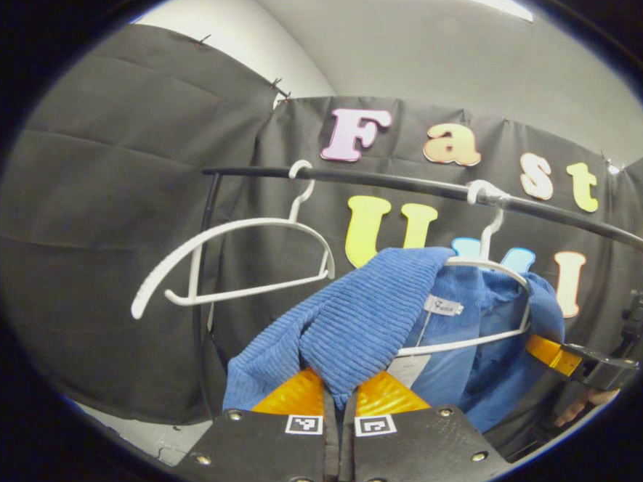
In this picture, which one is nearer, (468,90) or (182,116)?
(182,116)

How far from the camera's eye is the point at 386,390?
0.290 feet

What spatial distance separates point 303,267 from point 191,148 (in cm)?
71.3

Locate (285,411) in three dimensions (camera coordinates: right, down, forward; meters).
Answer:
(-0.017, 0.082, 0.072)

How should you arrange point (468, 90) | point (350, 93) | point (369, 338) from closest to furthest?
point (369, 338), point (468, 90), point (350, 93)

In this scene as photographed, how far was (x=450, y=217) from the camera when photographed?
753mm

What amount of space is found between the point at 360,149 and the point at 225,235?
704mm

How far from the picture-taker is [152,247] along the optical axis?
27.02 inches

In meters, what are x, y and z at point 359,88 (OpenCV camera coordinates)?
(0.458, -2.334, 2.464)

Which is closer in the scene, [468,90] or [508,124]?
[508,124]

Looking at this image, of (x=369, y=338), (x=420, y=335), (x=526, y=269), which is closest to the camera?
(x=369, y=338)

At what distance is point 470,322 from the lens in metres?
0.198

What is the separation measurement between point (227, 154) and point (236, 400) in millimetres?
1038

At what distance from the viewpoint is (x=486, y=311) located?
0.217 meters

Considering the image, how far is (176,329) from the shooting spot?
2.452 ft

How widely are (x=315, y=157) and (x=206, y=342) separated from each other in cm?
107.4

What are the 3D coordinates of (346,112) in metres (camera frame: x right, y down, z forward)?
(0.109, -0.695, 0.946)

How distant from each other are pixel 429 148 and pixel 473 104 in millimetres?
2332

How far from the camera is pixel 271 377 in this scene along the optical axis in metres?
0.111

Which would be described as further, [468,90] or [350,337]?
[468,90]

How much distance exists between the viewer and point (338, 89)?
102.14 inches

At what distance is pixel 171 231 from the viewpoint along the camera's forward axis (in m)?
0.745

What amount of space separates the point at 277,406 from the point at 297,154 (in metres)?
1.030
